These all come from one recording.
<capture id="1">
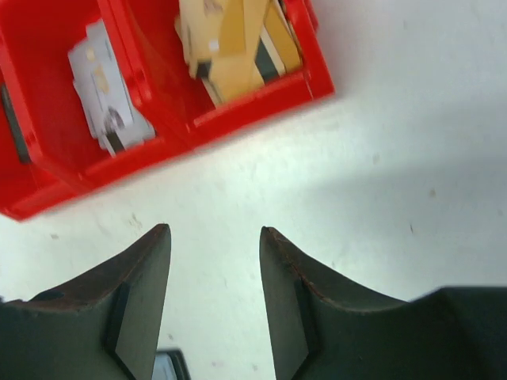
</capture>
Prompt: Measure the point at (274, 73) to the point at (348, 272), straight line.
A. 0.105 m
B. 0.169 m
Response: B

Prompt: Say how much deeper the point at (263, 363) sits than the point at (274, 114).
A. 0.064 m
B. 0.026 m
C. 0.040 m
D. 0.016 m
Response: A

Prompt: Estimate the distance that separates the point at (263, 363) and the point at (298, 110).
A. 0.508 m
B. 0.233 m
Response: B

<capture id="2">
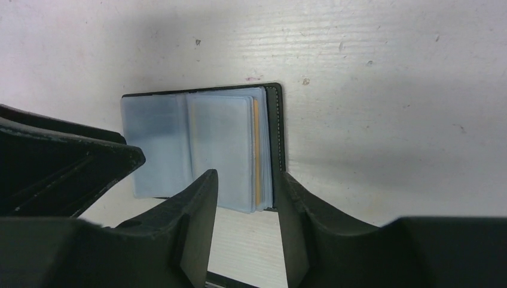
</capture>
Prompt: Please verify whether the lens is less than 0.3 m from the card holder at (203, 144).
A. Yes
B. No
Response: A

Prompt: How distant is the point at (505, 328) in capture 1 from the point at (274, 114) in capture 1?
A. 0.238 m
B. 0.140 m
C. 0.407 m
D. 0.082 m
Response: A

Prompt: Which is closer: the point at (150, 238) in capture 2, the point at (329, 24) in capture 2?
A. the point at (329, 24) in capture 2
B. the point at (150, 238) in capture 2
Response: B

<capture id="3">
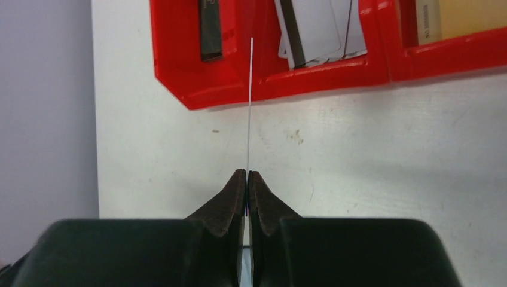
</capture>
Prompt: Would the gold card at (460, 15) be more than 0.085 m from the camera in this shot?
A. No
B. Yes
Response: B

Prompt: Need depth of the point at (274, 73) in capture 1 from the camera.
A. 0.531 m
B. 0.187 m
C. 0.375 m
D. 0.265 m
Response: D

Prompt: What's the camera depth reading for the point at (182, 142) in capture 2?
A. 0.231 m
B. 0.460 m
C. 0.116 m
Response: A

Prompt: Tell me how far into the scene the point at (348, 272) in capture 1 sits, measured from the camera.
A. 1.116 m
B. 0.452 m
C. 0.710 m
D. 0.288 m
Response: D

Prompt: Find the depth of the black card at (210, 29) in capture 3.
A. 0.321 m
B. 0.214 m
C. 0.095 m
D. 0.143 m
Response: A

